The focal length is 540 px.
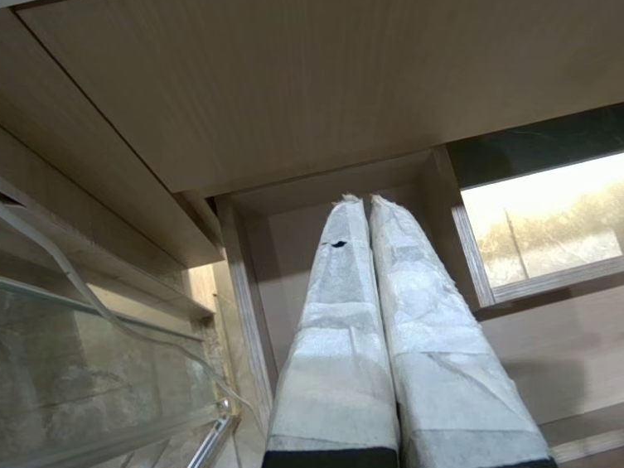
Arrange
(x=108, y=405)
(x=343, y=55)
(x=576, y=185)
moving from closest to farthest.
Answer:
(x=343, y=55)
(x=108, y=405)
(x=576, y=185)

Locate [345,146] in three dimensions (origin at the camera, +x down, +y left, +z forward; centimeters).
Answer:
(-7.9, -3.0, 49.1)

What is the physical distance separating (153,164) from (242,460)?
62.6 cm

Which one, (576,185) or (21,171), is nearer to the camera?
(21,171)

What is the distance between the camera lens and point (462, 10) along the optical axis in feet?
1.070

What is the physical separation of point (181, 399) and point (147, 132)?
0.416 metres

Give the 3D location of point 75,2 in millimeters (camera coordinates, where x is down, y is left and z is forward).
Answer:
(-104, 106, 244)

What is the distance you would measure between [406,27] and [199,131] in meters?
0.163

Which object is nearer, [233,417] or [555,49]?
[555,49]

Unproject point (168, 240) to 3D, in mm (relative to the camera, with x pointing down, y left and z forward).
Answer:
(9, 165, 620)

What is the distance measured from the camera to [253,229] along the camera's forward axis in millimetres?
722

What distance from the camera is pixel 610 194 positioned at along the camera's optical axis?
76.3cm

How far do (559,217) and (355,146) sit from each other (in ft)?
1.347

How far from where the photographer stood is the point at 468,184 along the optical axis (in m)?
0.773

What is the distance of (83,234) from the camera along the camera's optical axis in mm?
417

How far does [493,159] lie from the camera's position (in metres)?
0.782

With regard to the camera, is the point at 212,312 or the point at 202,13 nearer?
the point at 202,13

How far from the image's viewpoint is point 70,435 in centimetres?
37.8

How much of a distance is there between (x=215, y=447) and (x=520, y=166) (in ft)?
2.114

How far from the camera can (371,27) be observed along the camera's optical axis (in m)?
0.320

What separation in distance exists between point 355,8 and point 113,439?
0.382 metres

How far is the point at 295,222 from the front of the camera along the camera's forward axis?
726 mm

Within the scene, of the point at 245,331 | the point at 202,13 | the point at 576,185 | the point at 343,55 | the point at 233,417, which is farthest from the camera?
the point at 233,417
